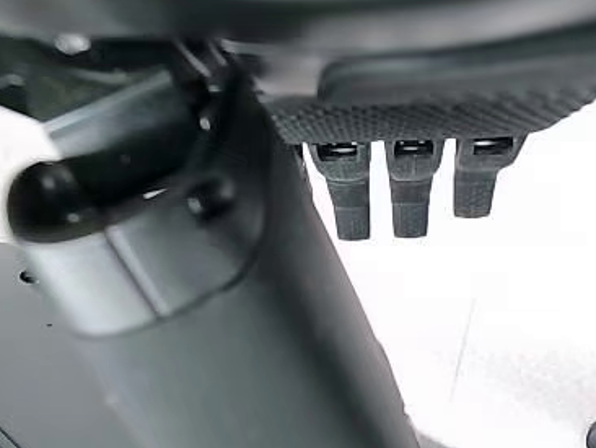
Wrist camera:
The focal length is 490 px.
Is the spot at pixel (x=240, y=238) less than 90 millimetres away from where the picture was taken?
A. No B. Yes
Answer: B
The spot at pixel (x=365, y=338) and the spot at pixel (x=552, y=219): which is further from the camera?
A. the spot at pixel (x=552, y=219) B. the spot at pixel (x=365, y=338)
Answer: A
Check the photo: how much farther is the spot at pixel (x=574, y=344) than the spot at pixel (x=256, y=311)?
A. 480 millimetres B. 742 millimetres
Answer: A
